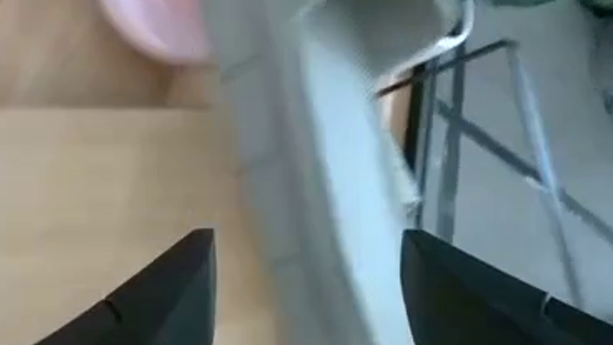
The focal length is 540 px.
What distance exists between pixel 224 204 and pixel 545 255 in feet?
7.563

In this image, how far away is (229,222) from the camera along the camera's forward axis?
32.7cm

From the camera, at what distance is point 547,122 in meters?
2.631

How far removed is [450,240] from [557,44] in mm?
1543

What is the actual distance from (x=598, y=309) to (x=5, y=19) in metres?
2.771

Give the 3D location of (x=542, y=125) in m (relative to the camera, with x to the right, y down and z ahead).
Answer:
(1.092, -0.219, 2.597)

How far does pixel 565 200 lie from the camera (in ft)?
8.424

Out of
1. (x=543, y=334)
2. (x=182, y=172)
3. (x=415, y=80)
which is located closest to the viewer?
(x=543, y=334)

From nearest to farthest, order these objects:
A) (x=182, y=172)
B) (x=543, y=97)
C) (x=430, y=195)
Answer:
(x=182, y=172), (x=430, y=195), (x=543, y=97)

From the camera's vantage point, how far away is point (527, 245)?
227.9 centimetres

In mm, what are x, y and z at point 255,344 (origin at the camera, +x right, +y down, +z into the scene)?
(-30, 99, 317)

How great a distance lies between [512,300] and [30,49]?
0.316m

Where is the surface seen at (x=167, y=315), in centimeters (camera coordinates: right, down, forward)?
(-1.8, 1.8, 6.8)

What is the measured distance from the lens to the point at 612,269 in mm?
2711

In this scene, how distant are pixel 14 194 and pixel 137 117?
0.259 feet

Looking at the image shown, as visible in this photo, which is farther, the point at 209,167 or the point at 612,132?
the point at 612,132

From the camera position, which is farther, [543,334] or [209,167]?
[209,167]

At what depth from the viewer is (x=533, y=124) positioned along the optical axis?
254.4cm

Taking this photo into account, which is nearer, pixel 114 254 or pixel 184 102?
pixel 114 254

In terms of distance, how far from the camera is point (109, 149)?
11.22 inches

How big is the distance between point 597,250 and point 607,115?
0.868 meters

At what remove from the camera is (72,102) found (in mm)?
321

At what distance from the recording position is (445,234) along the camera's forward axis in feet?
6.414
